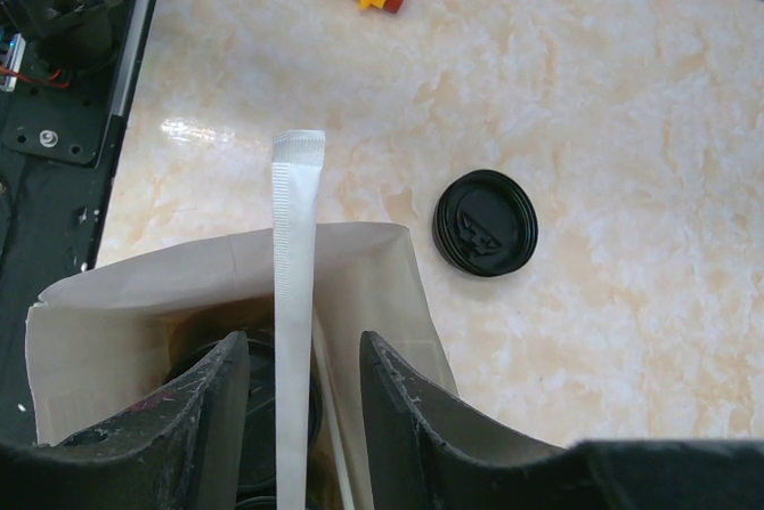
Does the hand's line of travel pass the paper bag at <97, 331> at a distance of 4 cm or less? True or false?
False.
Would the gripper still be short of the paper bag after advancing 3.9 cm in the direction it points? True or false?
False.
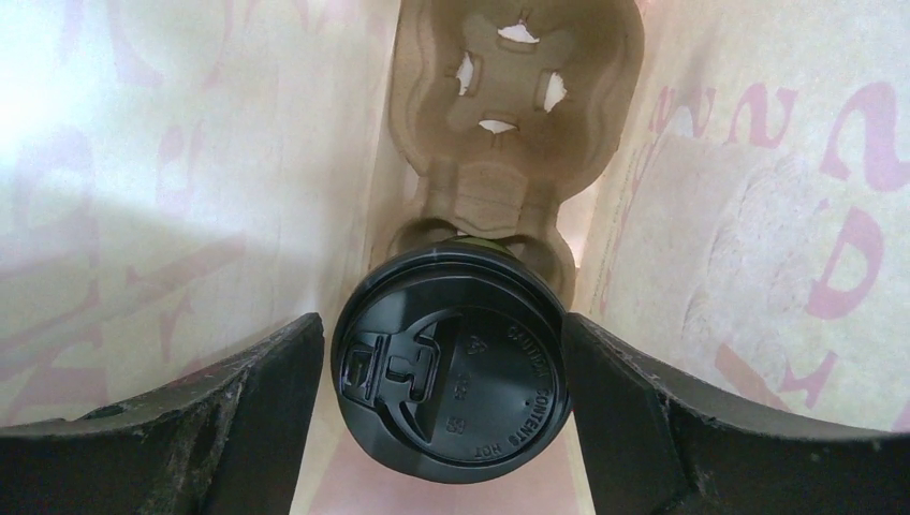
Does the hand's line of travel pass the brown pulp cup carrier at a distance of 3.7 cm or less? True or false?
True.
Would the gripper still be short of the brown pulp cup carrier after advancing 4 cm in the direction it points? True or false?
True.
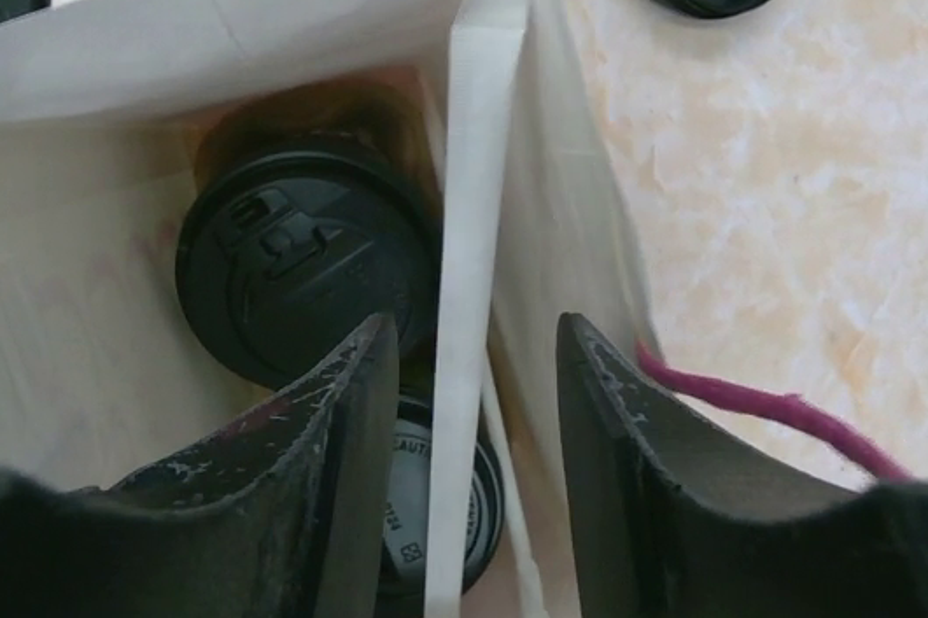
Would the gripper still be short of the paper bag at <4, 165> after advancing 7.7 cm in the direction it points? True or false?
False.
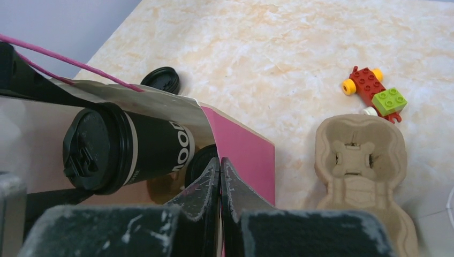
Would the gripper still be short of the round black lid at <161, 80> after advancing 30 cm in the direction it points? True or false?
True.
